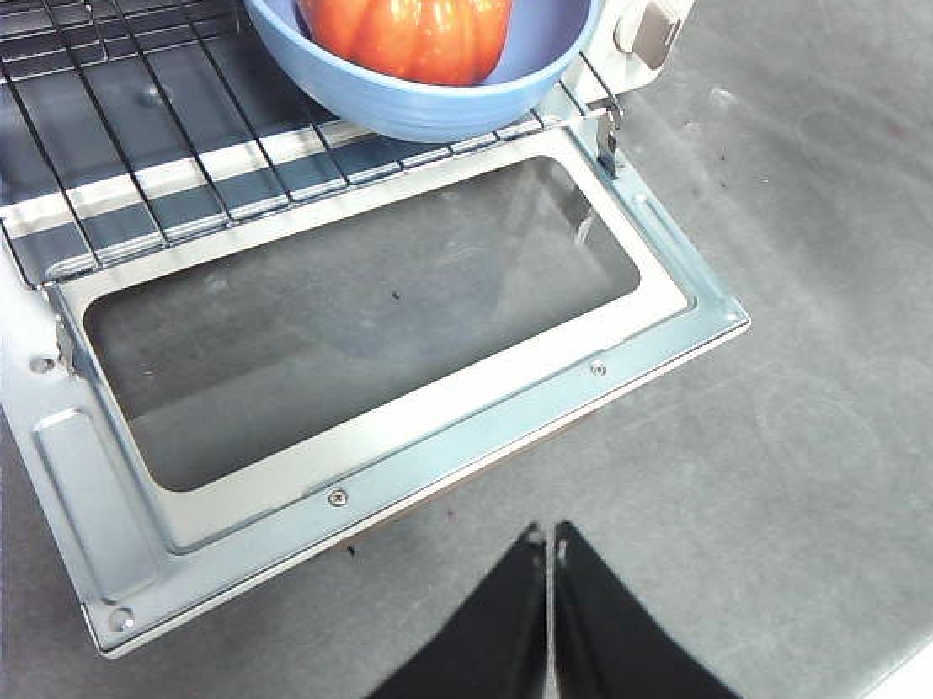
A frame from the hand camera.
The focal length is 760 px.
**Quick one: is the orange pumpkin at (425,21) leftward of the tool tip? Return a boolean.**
true

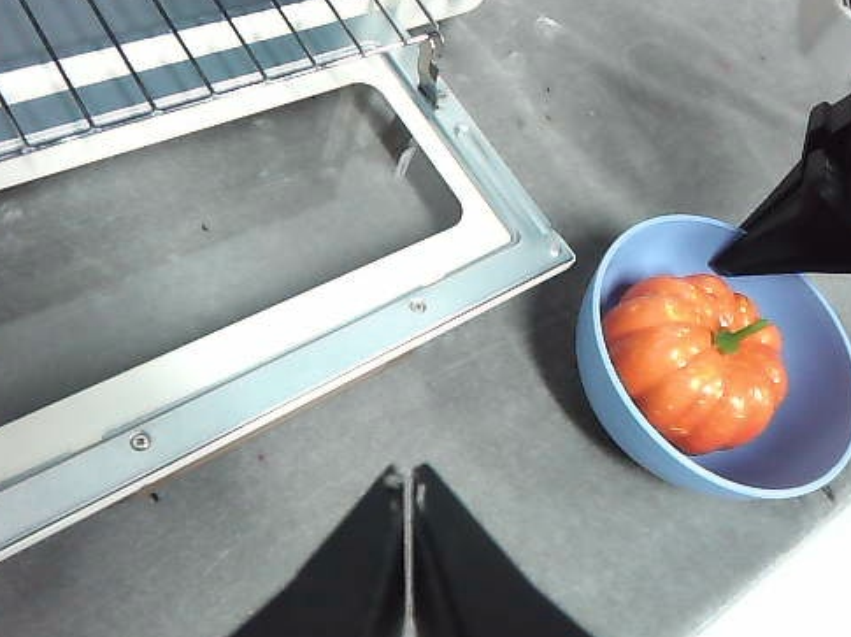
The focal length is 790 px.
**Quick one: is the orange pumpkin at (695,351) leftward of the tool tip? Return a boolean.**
false

